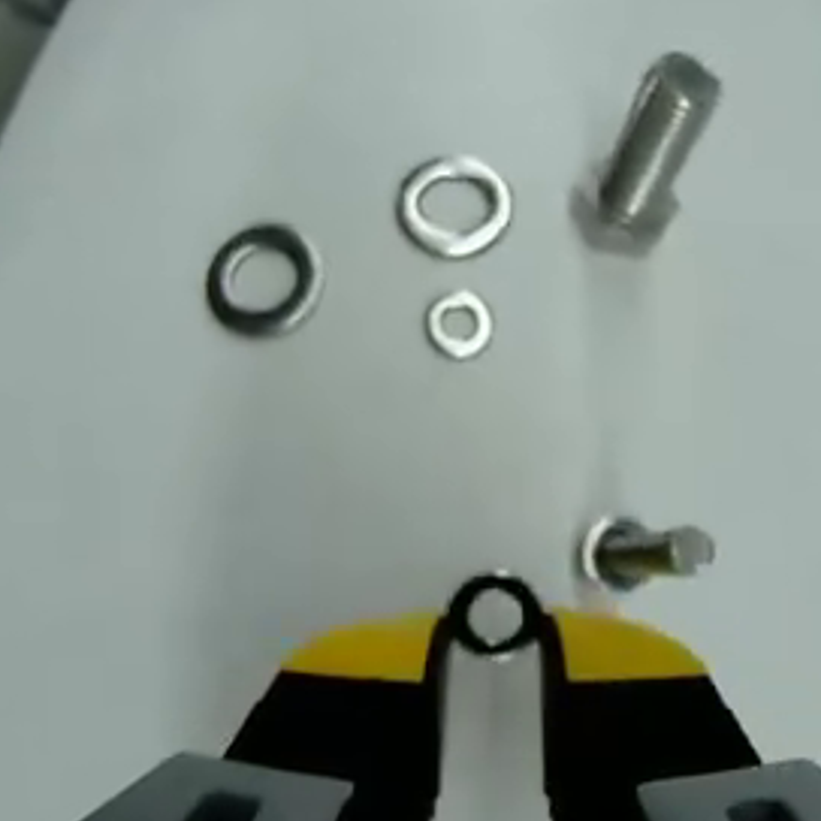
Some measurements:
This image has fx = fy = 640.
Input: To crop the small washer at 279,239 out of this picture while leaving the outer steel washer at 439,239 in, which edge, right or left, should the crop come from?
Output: left
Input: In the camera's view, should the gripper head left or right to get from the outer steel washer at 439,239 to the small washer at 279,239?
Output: left
